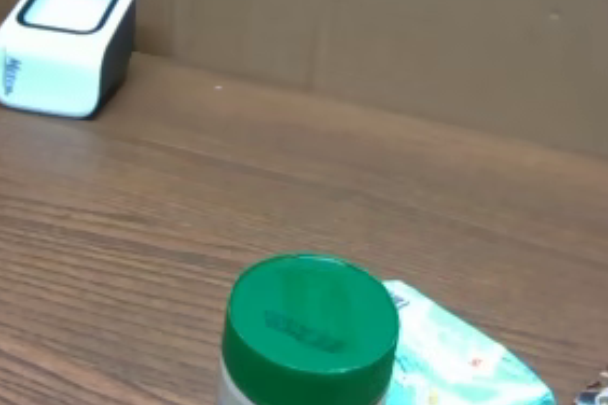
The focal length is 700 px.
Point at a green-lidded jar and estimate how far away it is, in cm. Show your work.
Pixel: (311, 324)
Opposite edges: (222, 372), (386, 384)
Size in the image = √((386 - 222)² + (384 - 372)²) = 164 px
Actual size ≈ 5.8 cm
Depth = focal length · actual size / size in the image = 700 · 5.8 / 164 = 24.8 cm
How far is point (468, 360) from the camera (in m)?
0.32
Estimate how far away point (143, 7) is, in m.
0.69
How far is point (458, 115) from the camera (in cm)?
63.1
